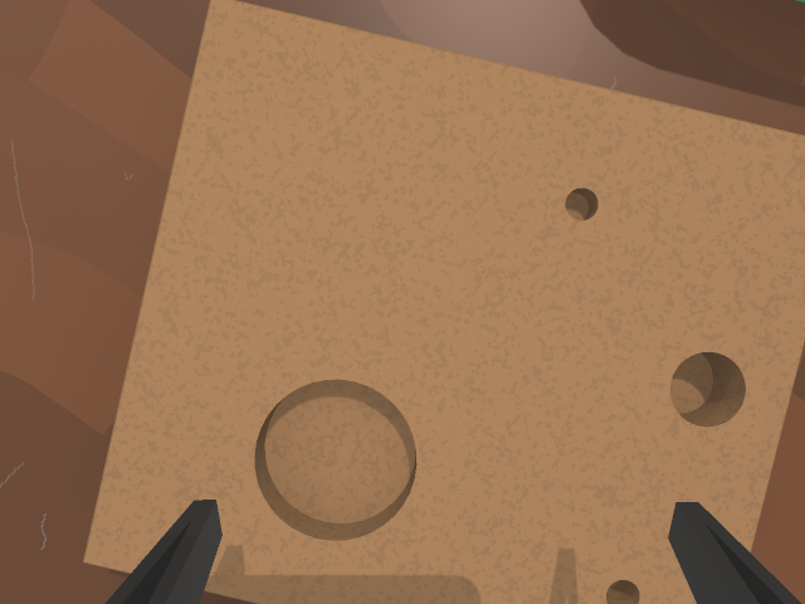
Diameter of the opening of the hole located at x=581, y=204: 0.7 cm
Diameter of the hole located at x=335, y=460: 3.4 cm
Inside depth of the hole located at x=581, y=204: 0.6 cm
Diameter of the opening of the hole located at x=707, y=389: 1.5 cm
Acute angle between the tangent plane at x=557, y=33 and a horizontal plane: 0°
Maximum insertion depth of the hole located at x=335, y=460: 0.9 cm
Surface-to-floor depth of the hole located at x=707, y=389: 1.3 cm
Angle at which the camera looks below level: 89°
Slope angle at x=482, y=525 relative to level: 0°
